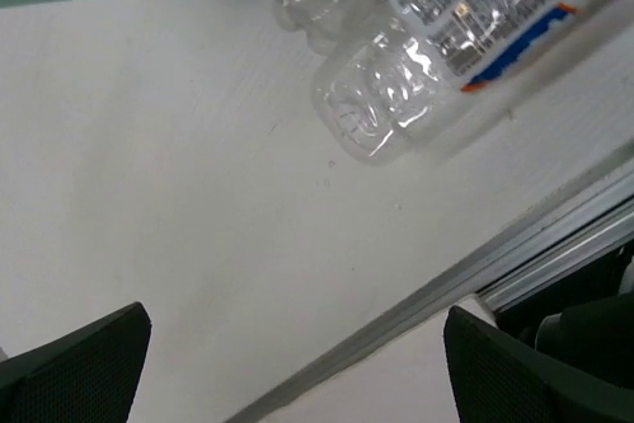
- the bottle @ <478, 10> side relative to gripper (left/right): right
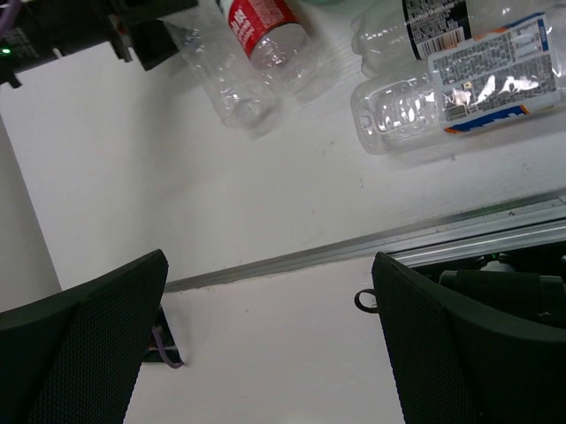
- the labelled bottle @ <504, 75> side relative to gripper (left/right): right
